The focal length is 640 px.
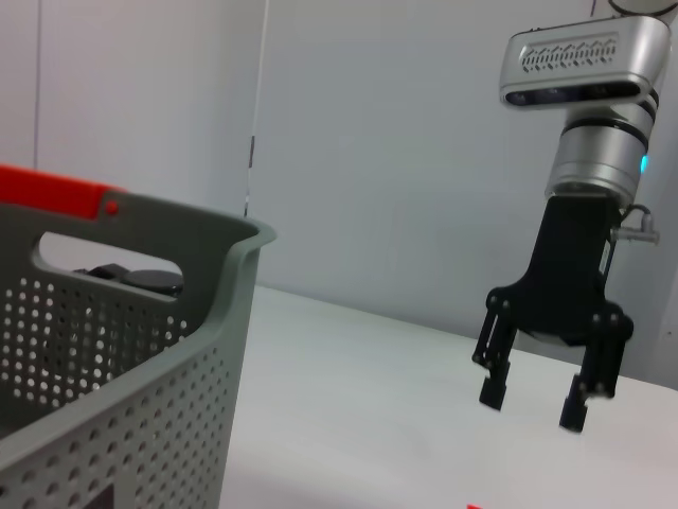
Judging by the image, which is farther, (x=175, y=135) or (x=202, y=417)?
(x=175, y=135)

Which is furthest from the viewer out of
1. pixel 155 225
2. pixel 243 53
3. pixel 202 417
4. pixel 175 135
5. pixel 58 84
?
pixel 243 53

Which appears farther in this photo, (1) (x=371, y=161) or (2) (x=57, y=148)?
(1) (x=371, y=161)

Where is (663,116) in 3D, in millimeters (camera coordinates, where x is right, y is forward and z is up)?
(382, 751, 164)

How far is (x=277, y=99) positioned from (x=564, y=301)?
0.57 m

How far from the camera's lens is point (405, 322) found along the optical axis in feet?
2.76

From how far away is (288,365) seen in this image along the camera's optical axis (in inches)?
25.88

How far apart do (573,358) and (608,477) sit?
1.017 ft

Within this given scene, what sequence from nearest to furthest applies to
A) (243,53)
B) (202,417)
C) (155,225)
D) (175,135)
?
(202,417)
(155,225)
(175,135)
(243,53)

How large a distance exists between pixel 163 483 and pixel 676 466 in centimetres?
47.7

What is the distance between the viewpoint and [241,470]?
469mm

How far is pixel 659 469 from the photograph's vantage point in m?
0.56

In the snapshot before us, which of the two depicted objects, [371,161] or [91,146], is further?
[371,161]

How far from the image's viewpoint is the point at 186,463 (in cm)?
31.1

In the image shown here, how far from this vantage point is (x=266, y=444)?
19.91 inches

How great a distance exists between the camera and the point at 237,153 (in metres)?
0.83

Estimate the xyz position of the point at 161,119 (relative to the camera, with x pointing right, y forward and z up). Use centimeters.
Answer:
(-17.4, 66.1, 14.2)

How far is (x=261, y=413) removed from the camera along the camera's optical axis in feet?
1.82

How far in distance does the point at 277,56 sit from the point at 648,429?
0.61 metres

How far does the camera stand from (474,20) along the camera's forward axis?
2.531 ft

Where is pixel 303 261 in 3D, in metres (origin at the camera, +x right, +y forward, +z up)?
(-0.039, 0.884, -0.004)

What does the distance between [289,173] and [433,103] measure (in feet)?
0.68

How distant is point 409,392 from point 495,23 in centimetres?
44.5
